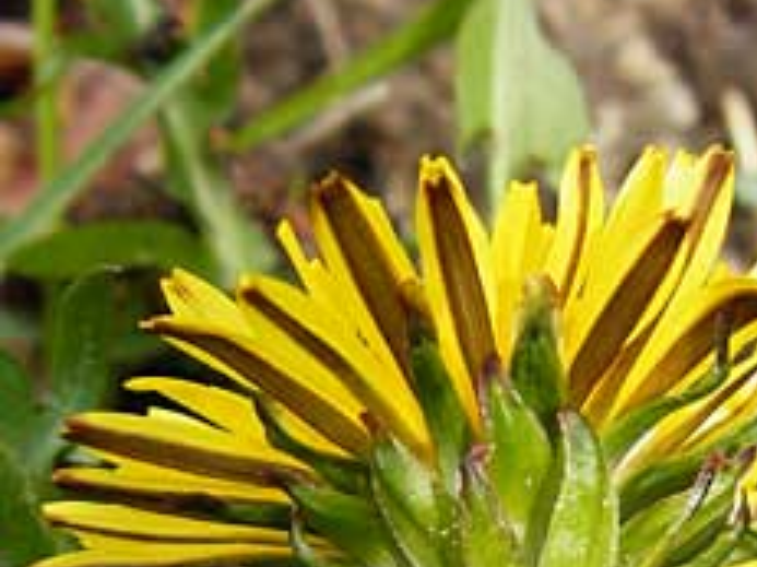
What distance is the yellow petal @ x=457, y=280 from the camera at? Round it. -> 0.14 m.
